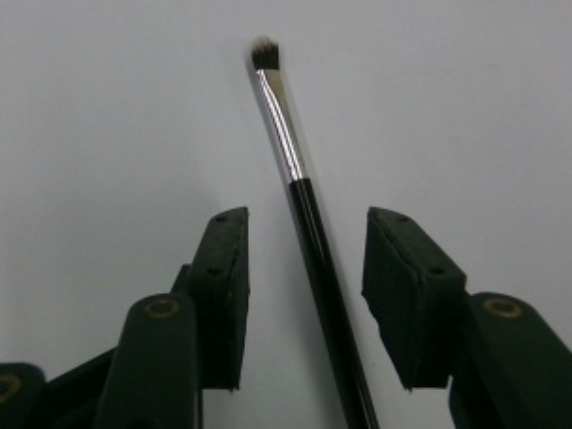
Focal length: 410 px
At which pixel can you see the thin black brush, and how far away, in centimeters?
(296, 179), 14 cm
Would you say point (535, 151) sits under 7 cm away from the camera?
No.
Point (44, 322) is how far from the camera? Give it in centimeters. A rough figure will do.
Approximately 12 cm.
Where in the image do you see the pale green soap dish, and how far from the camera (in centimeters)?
This image doesn't seem to have a pale green soap dish in it.
